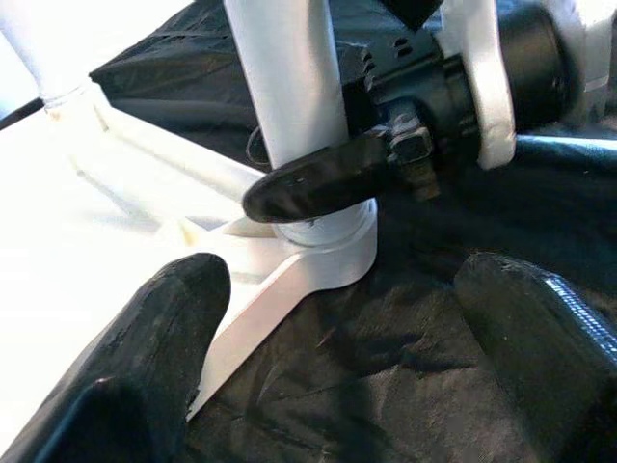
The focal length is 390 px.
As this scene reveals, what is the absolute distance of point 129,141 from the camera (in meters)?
0.30

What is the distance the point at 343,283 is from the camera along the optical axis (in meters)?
0.19

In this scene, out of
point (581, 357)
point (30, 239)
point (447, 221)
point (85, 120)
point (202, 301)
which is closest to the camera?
point (581, 357)

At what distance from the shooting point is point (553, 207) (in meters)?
0.19

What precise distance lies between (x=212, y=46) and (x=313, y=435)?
16.24 inches

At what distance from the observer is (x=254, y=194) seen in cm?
16.1

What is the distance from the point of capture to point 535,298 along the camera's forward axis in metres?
0.07

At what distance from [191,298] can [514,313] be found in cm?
6.5

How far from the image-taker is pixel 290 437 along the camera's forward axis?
0.15 m

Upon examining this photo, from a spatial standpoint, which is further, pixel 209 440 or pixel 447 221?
pixel 447 221

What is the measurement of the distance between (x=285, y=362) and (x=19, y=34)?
1.015ft

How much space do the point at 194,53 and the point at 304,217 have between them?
354 millimetres

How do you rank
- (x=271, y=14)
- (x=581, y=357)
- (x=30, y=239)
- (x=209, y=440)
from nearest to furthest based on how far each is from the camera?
1. (x=581, y=357)
2. (x=271, y=14)
3. (x=209, y=440)
4. (x=30, y=239)

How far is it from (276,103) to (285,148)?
0.02 m

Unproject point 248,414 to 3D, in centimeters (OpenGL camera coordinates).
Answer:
(-2.5, -7.5, -16.2)

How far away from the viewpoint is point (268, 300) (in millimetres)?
170

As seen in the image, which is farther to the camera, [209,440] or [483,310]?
[209,440]

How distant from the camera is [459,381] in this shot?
0.15 m

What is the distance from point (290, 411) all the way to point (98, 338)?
11.0 cm

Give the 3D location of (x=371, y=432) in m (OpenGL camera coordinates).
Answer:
(0.023, -0.073, -0.143)

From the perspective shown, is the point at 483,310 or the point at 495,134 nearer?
the point at 483,310

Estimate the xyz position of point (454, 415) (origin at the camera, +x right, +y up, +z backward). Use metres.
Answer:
(0.052, -0.065, -0.139)

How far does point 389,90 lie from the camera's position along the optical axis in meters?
0.14
